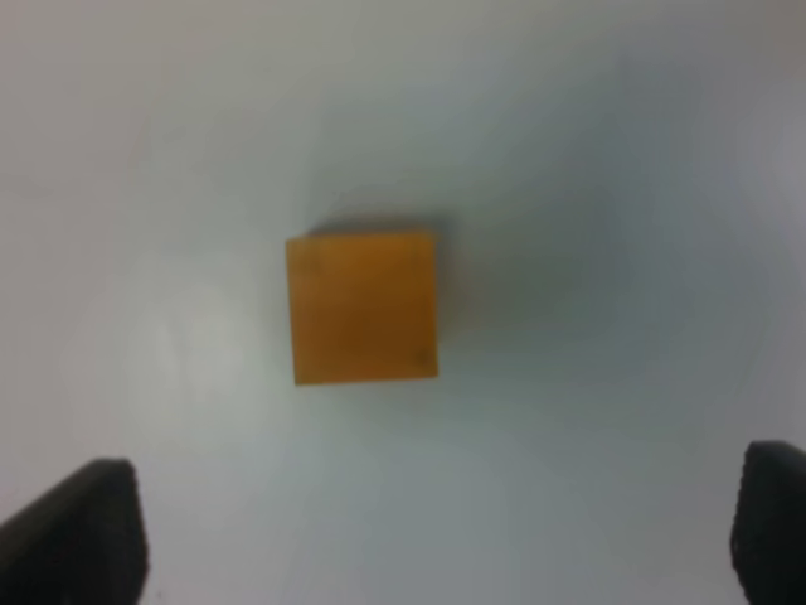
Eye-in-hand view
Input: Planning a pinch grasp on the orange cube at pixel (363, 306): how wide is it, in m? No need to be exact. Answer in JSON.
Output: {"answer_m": 0.04}
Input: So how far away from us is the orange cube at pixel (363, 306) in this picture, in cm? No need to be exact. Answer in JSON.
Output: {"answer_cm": 20}
